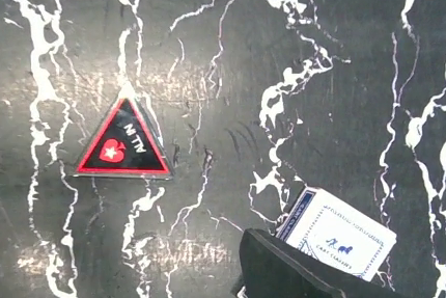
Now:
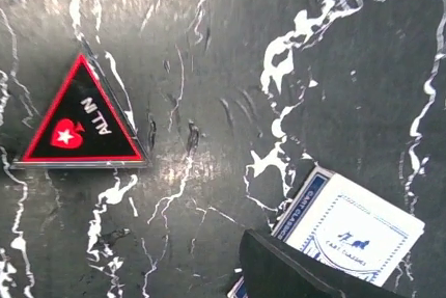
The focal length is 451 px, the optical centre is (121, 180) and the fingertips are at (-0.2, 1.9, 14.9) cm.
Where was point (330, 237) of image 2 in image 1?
[319, 242]
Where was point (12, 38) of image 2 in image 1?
[75, 79]
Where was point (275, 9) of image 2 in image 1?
[268, 66]
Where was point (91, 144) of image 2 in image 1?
[130, 160]
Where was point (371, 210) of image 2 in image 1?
[351, 220]
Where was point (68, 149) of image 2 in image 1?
[112, 162]
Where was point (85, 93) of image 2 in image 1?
[127, 121]
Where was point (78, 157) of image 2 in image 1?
[119, 169]
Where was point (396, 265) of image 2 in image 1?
[377, 272]
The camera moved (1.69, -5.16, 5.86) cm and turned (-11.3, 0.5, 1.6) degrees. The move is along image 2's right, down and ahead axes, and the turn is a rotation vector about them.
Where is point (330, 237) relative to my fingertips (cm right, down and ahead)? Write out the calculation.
In image 1: (319, 242)
Lens distortion: small
With the camera's turn undone = (319, 242) rotated by (11.3, -0.5, -1.6) degrees = (313, 147)
Shift in y = 147 − 237 = -90 px
Pixels from centre = 147 − 180 = -33 px
Depth = (focal length × move down − pixels from centre × move ahead) ÷ shift = (451 × (-5.16) − (-33) × 5.86) ÷ (-90) = (-2327.16 − (-193.38)) ÷ (-90) = -2133.78 ÷ (-90) = 23.7 cm
Right of the camera = (x − centre x) × depth ÷ focal length = (330 − 121) × 23.7 ÷ 451 = 11.0 cm
Down from the camera = (y − centre y) × depth ÷ focal length = (237 − 180) × 23.7 ÷ 451 = 3.0 cm
Offset = (right, down, depth) − fingertips = (11.0, 3.0, 23.7) − (-0.2, 1.9, 14.9) = (11.2, 1.1, 8.8) cm
Would closing now pinch that exact spot? no
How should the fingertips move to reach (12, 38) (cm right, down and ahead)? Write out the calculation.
In image 1: (75, 79)
Lens distortion: small
With the camera's turn undone = (75, 79) rotated by (11.3, -0.5, -1.6) degrees = (63, -19)
Shift in y = -19 − 38 = -57 px
Pixels from centre = -19 − 180 = -199 px
Depth = (focal length × move down − pixels from centre × move ahead) ÷ shift = (451 × (-5.16) − (-199) × 5.86) ÷ (-57) = (-2327.16 − (-1166.14)) ÷ (-57) = -1161.02 ÷ (-57) = 20.4 cm
Right of the camera = (x − centre x) × depth ÷ focal length = (12 − 121) × 20.4 ÷ 451 = -4.9 cm
Down from the camera = (y − centre y) × depth ÷ focal length = (38 − 180) × 20.4 ÷ 451 = -6.4 cm
Offset = (right, down, depth) − fingertips = (-4.9, -6.4, 20.4) − (-0.2, 1.9, 14.9) = (-4.7, -8.3, 5.5) cm
Would closing now pinch that exact spot? no
